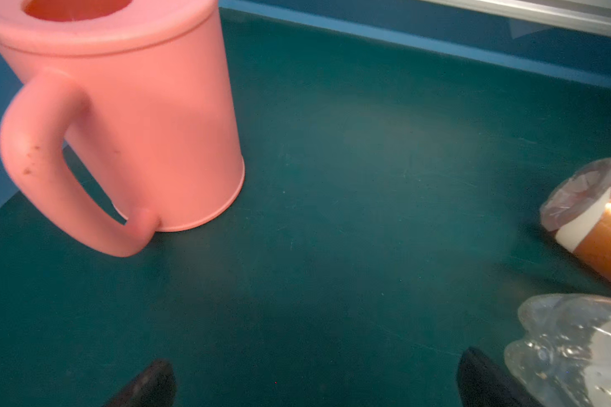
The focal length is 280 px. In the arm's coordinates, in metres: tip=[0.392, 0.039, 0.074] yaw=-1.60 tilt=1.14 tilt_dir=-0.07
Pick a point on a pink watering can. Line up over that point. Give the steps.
Pink watering can: at (81, 47)
Spot straight below the gripper: (298, 389)
Error right in the image ≈ -0.080 m
Error up in the image ≈ 0.078 m
Image right, in the arm's axes = (cos(yaw), sin(yaw)) = (cos(-1.60), sin(-1.60)) = (-0.029, -1.000)
Image up, in the arm's axes = (-sin(yaw), cos(yaw)) = (1.000, -0.029)
Move = error right × image right + error up × image up = -0.080 × (-0.029, -1.000) + 0.078 × (1.000, -0.029) = (0.080, 0.078) m
New position = tip + move = (0.392, 0.039) + (0.080, 0.078) = (0.472, 0.117) m
Length of the move = √(0.080² + 0.078²) = 0.112 m
Lined up before the move (within 0.02 m)? 0.112 ≥ 0.02, so no
